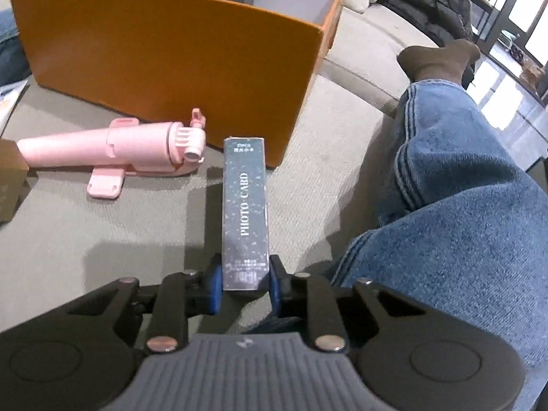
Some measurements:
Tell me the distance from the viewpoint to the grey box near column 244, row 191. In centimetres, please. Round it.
14 cm.

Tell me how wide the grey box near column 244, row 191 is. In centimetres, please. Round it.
2 cm.

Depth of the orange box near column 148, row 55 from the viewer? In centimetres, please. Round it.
17 cm.

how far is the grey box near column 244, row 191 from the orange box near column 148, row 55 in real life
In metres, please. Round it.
0.12 m.

